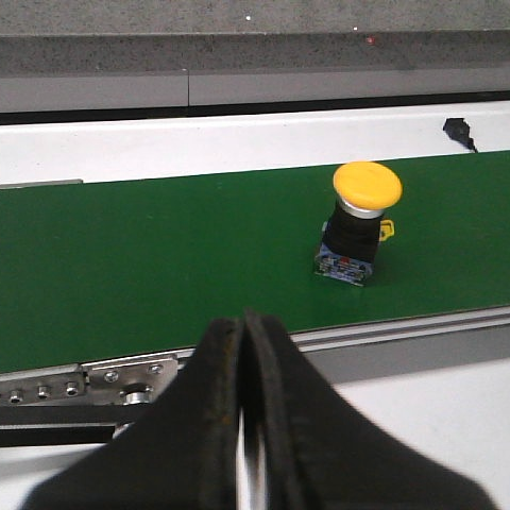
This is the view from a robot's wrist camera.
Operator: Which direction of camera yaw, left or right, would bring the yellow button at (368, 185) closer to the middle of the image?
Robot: right
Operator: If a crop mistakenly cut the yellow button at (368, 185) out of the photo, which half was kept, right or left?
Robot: left
